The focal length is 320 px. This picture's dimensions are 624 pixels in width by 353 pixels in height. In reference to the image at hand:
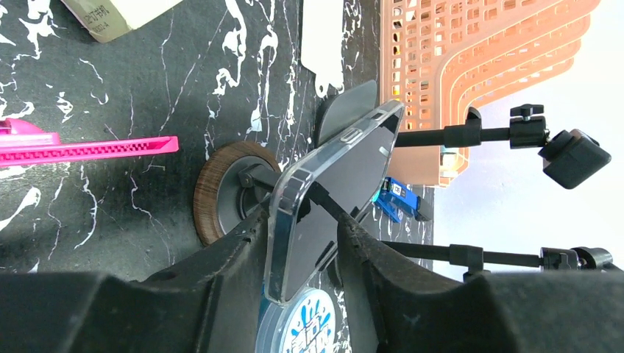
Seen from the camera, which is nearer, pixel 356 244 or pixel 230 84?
pixel 356 244

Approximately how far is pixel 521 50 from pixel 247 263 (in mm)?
622

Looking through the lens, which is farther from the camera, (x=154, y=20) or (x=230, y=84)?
(x=230, y=84)

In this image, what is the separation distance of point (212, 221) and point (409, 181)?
333mm

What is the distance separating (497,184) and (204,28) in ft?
2.58

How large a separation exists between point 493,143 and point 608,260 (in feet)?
1.83

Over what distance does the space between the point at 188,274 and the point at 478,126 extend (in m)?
0.30

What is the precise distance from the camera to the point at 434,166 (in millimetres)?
444

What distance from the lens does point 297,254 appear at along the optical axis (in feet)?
0.45

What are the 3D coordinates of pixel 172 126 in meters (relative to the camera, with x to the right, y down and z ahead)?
(-0.083, -0.033, 0.196)

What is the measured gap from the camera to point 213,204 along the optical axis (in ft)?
0.69

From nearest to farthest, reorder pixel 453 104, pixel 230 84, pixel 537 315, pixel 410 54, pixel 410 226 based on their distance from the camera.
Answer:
1. pixel 537 315
2. pixel 230 84
3. pixel 410 54
4. pixel 453 104
5. pixel 410 226

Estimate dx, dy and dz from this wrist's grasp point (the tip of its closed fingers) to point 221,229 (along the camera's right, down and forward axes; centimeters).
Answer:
(-5.5, 1.6, 6.6)

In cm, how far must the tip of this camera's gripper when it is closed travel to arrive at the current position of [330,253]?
5.3

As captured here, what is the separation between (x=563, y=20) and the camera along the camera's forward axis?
1.425 ft

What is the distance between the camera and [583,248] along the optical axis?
29.2 cm

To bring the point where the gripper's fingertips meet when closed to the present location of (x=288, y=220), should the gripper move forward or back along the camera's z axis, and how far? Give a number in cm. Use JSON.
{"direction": "back", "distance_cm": 3.2}

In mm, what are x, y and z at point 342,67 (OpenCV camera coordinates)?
(44, -137, 387)

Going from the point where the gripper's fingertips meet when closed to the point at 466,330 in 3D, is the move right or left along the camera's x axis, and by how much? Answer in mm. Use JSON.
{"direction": "right", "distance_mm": 22}

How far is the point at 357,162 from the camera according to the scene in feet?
0.56

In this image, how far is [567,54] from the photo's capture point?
561mm

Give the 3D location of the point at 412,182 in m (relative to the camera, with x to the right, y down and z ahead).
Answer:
(0.154, 0.003, 0.462)

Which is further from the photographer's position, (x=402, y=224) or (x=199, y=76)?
(x=402, y=224)

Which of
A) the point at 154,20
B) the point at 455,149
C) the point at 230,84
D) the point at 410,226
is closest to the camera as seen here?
the point at 154,20

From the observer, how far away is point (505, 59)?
539 millimetres

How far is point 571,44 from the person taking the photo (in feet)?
1.80

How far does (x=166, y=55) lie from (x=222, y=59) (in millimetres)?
46
